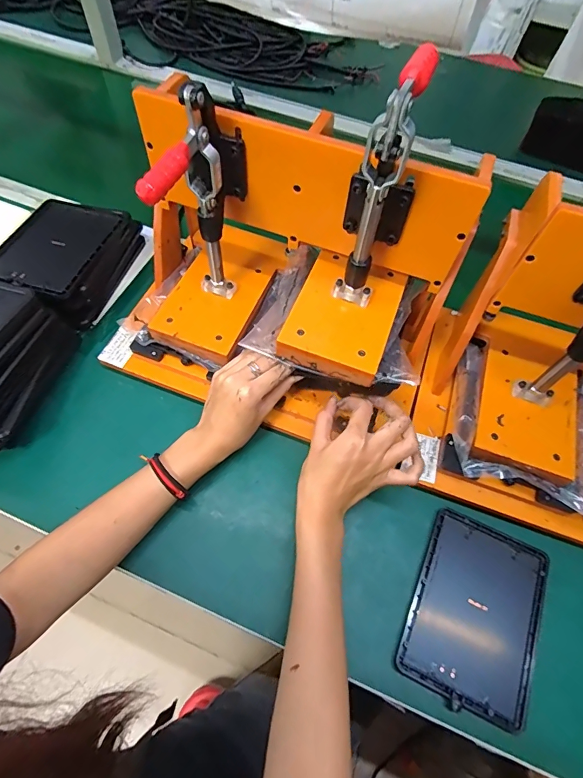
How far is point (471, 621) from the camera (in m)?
0.40
